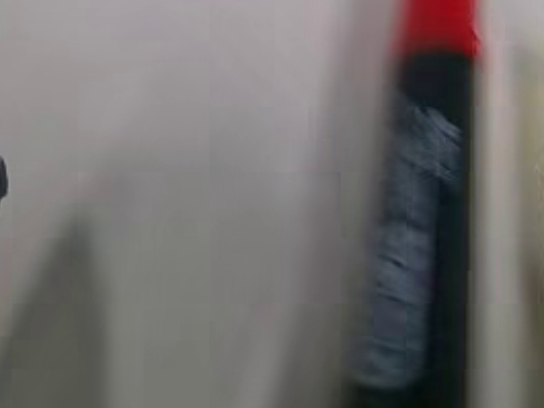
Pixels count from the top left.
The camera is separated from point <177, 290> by 130 mm.
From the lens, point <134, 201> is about 135 mm away.
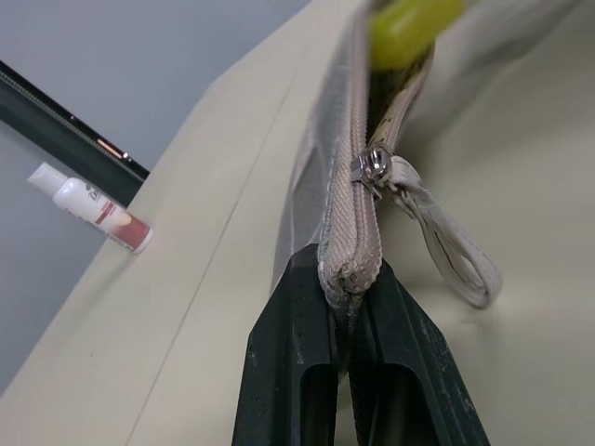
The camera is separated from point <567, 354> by 96 mm.
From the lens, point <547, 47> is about 176 mm away.
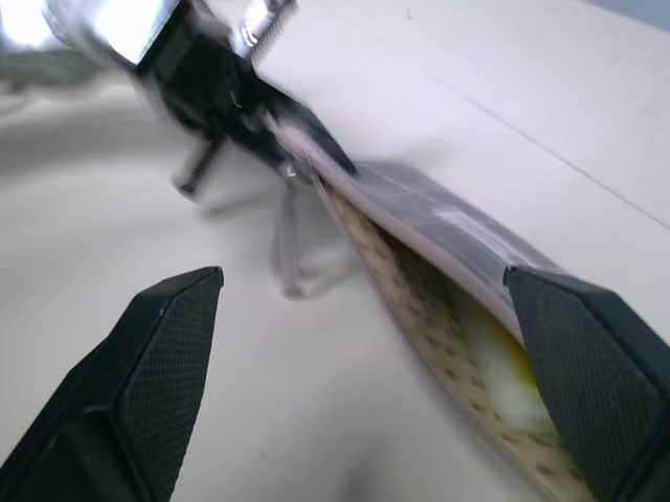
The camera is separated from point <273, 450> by 158 mm.
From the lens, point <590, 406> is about 69 mm away.
